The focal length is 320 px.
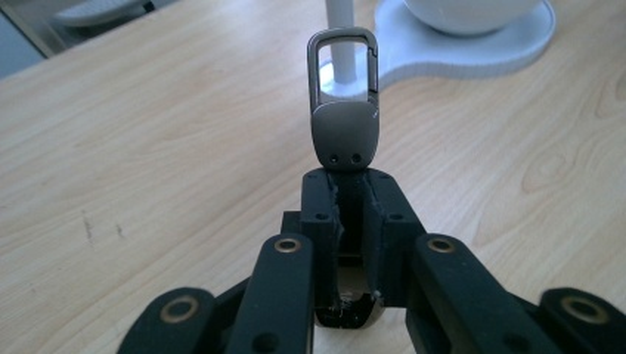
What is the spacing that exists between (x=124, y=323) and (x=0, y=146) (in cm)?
24.7

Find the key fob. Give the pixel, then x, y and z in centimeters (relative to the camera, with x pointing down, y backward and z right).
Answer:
(343, 133), at (-1.4, -10.5, 1.0)

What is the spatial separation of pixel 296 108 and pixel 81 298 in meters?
0.214

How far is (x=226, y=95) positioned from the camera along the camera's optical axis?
1.022ft

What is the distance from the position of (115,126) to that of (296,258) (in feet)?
1.009

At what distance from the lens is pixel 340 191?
10.9 centimetres

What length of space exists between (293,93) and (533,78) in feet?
0.696

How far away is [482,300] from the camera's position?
0.056 m

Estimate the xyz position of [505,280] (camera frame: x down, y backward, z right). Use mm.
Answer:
(60, -185, 112)

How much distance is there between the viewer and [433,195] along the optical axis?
0.733 ft

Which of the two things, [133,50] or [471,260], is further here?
[133,50]

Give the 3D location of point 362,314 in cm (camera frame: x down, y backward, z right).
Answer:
(6.3, -14.6, 2.2)

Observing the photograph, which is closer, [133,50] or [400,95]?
[400,95]

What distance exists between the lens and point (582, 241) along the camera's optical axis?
0.193 meters

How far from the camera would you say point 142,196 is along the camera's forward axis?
0.254 meters

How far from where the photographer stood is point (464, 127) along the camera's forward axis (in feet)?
0.835

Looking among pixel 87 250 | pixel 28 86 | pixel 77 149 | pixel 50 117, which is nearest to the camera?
pixel 87 250

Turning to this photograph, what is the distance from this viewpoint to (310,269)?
0.215 ft
